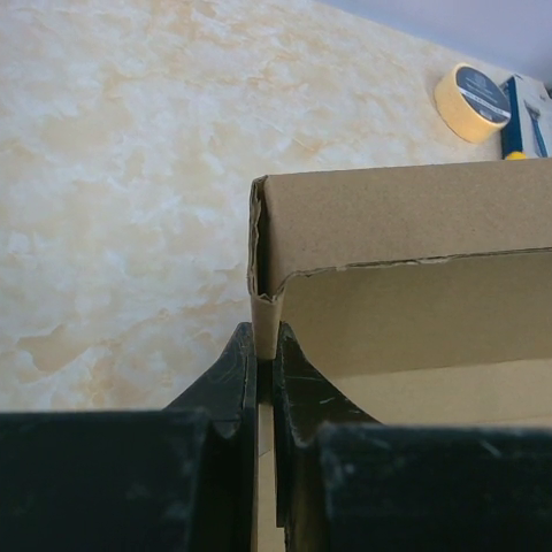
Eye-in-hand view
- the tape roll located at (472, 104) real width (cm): 10.0
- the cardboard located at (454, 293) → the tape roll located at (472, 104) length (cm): 52.4
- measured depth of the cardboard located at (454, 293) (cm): 15.4
